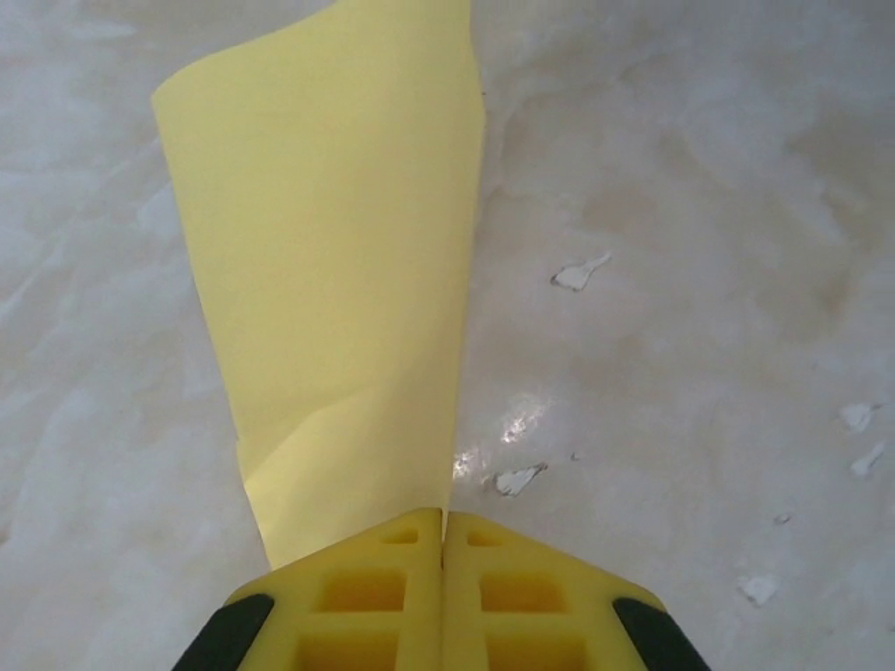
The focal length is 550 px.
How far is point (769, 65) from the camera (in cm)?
16.1
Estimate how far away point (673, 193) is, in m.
0.14
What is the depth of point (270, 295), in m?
0.13
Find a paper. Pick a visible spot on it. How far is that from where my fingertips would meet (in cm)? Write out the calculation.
Where the fingertips would meet: at (443, 540), depth: about 9.4 cm
Paper: at (322, 140), depth: about 14.1 cm
Forward = object depth - fingertip depth = 14.1 - 9.4 = 4.7 cm
Right of the fingertips: about -3.1 cm
Down from the fingertips: about -8.5 cm
Total distance = sqrt(forward^2 + right^2 + down^2) = sqrt(4.7^2 + (-3.1)^2 + (-8.5)^2) = 10.2 cm
